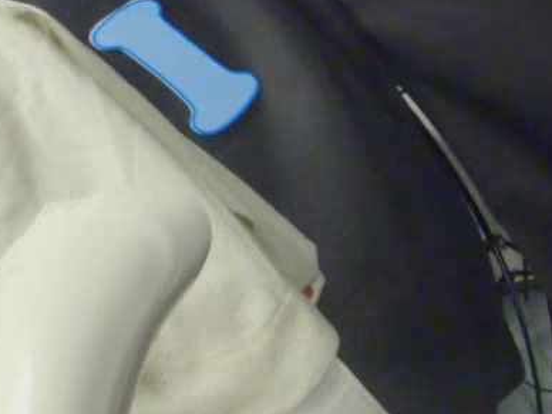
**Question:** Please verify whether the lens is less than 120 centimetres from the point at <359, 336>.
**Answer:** yes

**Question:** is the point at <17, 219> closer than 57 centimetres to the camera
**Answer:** yes

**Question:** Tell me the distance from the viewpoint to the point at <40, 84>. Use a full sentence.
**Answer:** The z-distance from the camera to the point at <40, 84> is 31.2 centimetres.

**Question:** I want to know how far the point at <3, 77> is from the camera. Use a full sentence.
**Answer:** The z-distance from the camera to the point at <3, 77> is 30.9 centimetres.

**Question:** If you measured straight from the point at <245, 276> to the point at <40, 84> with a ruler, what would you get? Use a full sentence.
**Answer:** The point at <245, 276> and the point at <40, 84> sit about 22.1 centimetres from each other.

